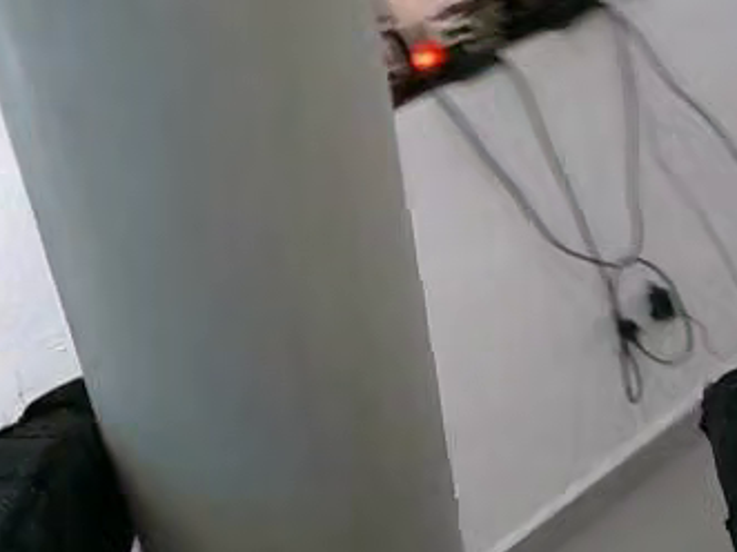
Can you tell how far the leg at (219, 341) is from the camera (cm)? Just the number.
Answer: 7.4
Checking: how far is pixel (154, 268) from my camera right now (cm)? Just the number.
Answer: 7.2
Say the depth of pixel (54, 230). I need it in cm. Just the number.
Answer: 7.3
